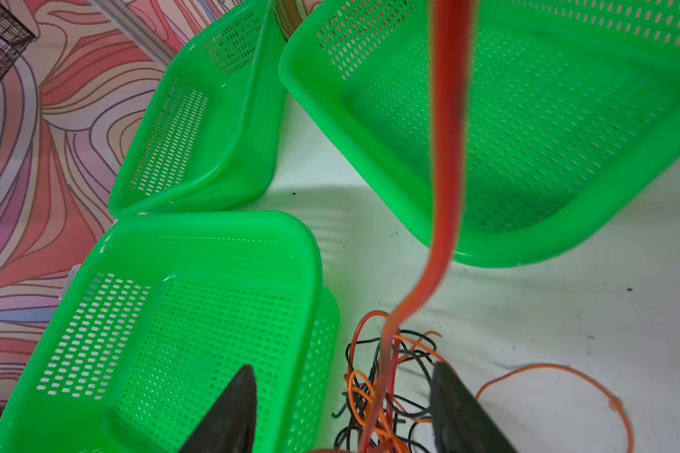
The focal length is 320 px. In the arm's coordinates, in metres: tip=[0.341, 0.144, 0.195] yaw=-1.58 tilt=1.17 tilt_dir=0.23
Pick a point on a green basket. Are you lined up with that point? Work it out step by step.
Green basket: pixel (644, 12)
Going straight down, the gripper lands at: (465, 421)
Gap right in the image ≈ 0.204 m
Gap up in the image ≈ 0.239 m
Image right, in the arm's axes = (cos(yaw), sin(yaw)) = (cos(-1.58), sin(-1.58)) = (-0.009, -1.000)
Image up, in the arm's axes = (-sin(yaw), cos(yaw)) = (1.000, -0.009)
Move = gap right × image right + gap up × image up = 0.204 × (-0.009, -1.000) + 0.239 × (1.000, -0.009) = (0.237, -0.206) m
New position = tip + move = (0.341, 0.144) + (0.237, -0.206) = (0.578, -0.062) m
Distance to move = √(0.237² + (-0.206)²) = 0.314 m
Lined up (within 0.02 m)? 0.314 ≥ 0.02, so no
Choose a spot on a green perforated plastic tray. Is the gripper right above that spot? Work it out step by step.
Green perforated plastic tray: pixel (218, 167)
Going straight down, the gripper lands at: (465, 421)
Gap right in the image ≈ -0.191 m
Gap up in the image ≈ 0.224 m
Image right, in the arm's axes = (cos(yaw), sin(yaw)) = (cos(-1.58), sin(-1.58)) = (-0.009, -1.000)
Image up, in the arm's axes = (-sin(yaw), cos(yaw)) = (1.000, -0.009)
Move = gap right × image right + gap up × image up = -0.191 × (-0.009, -1.000) + 0.224 × (1.000, -0.009) = (0.226, 0.189) m
New position = tip + move = (0.341, 0.144) + (0.226, 0.189) = (0.567, 0.333) m
Distance to move = √(0.226² + 0.189²) = 0.295 m
Lined up (within 0.02 m)? 0.295 ≥ 0.02, so no
